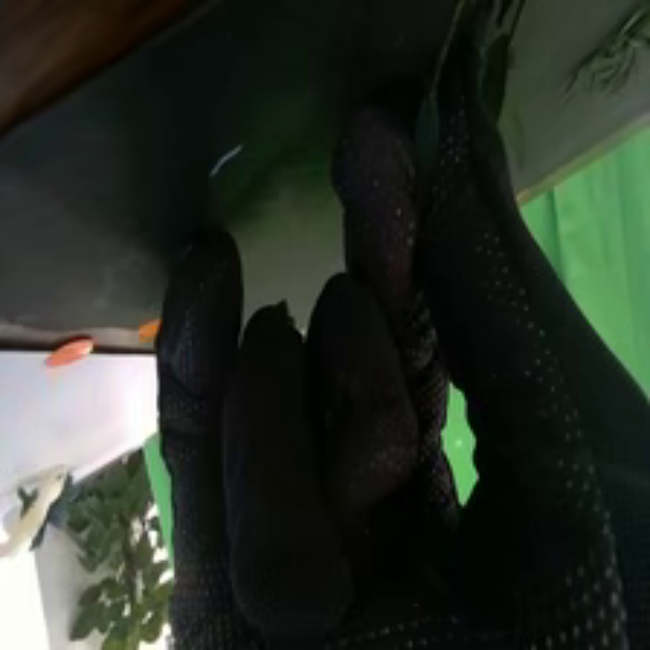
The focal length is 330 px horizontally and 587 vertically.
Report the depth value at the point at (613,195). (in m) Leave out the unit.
1.062
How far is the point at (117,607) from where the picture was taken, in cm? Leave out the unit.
262.0
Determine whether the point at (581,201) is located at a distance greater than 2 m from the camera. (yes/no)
No.
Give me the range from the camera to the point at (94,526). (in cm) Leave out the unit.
257.9
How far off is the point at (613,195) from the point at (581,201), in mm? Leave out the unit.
89
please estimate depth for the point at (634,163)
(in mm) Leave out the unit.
1035
